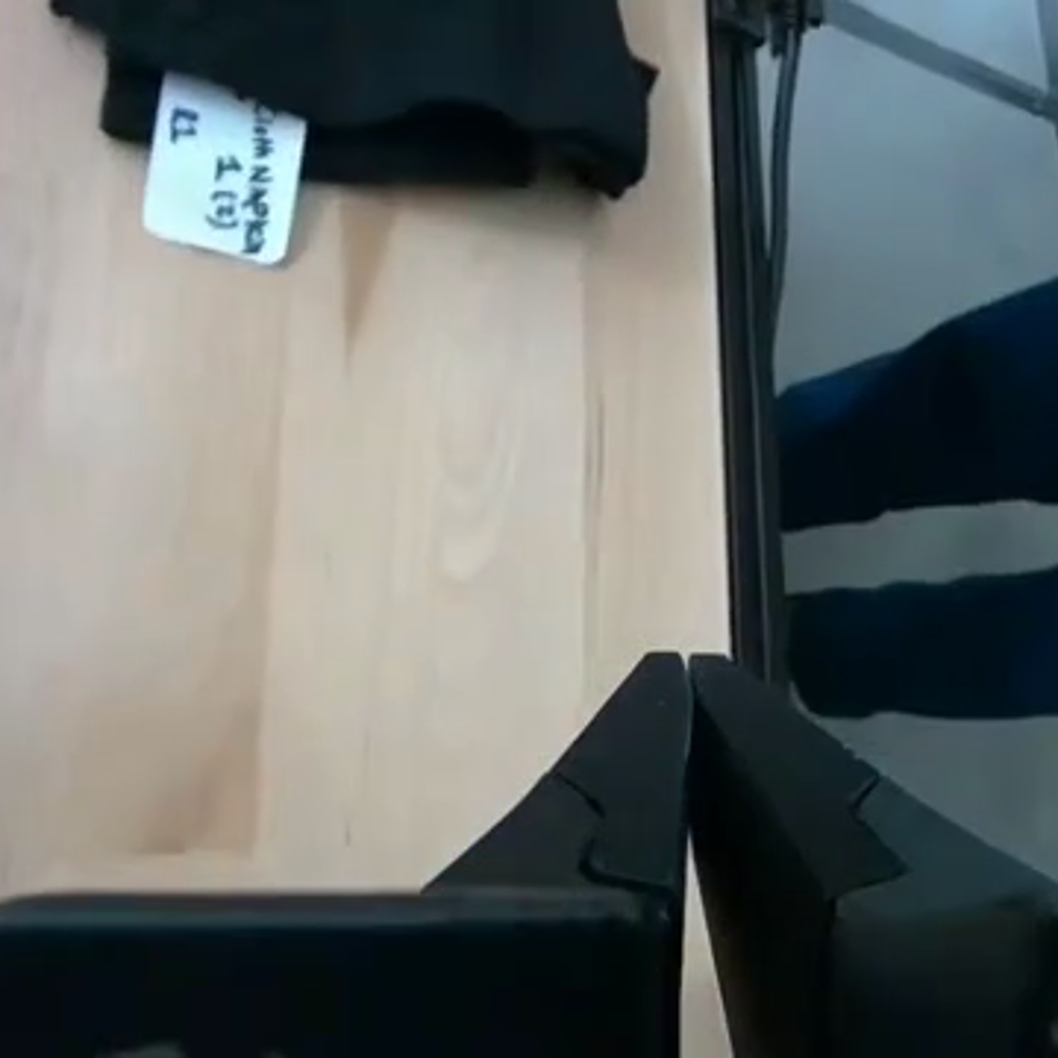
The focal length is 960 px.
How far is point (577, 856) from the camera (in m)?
0.061
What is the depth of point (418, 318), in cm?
26.8
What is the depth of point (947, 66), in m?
1.874
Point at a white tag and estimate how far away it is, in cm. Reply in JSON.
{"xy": [227, 145], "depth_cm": 24.6}
